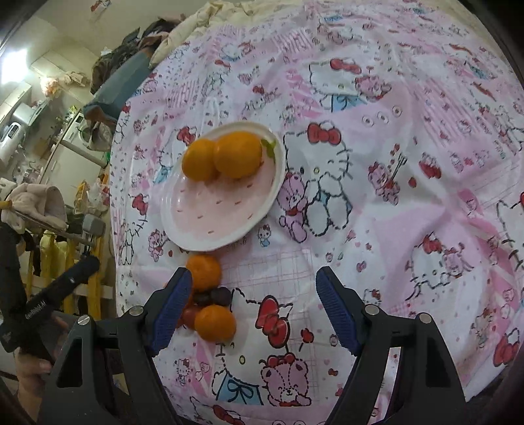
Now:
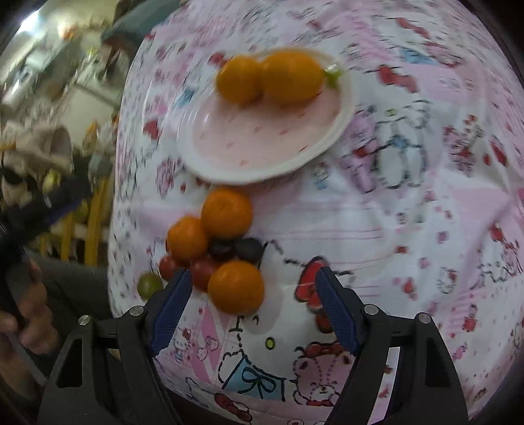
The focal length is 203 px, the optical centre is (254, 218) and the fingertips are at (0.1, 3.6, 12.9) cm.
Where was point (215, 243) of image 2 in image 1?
[198, 294]
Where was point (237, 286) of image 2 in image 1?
[215, 320]
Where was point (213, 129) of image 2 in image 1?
[186, 204]
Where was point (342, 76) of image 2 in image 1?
[276, 146]
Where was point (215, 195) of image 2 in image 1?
[194, 259]
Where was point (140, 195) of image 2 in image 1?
[137, 261]
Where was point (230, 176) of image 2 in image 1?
[202, 244]
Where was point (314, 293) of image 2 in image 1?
[267, 321]
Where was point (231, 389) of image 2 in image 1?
[222, 399]
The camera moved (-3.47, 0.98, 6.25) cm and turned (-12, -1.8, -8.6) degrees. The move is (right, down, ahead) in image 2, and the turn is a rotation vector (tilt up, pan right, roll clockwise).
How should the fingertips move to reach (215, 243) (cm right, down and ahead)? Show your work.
Match in image 1: (198, 294)
Lens distortion: too large to triangulate
Depth by eye ≈ 17.4 cm
Right of the camera ≈ -3.4 cm
Down from the camera ≈ 2.3 cm
Offset = (right, down, depth) − fingertips = (-3.4, 2.3, 17.4) − (0.1, 3.6, 12.9) = (-3.5, -1.3, 4.5) cm
Between the fingers? no
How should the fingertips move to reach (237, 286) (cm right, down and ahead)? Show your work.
Match in image 1: (215, 320)
Lens distortion: too large to triangulate
Depth by eye ≈ 13.3 cm
Right of the camera ≈ -1.1 cm
Down from the camera ≈ 4.7 cm
Offset = (right, down, depth) − fingertips = (-1.1, 4.7, 13.3) − (0.1, 3.6, 12.9) = (-1.2, 1.1, 0.4) cm
Between the fingers? maybe
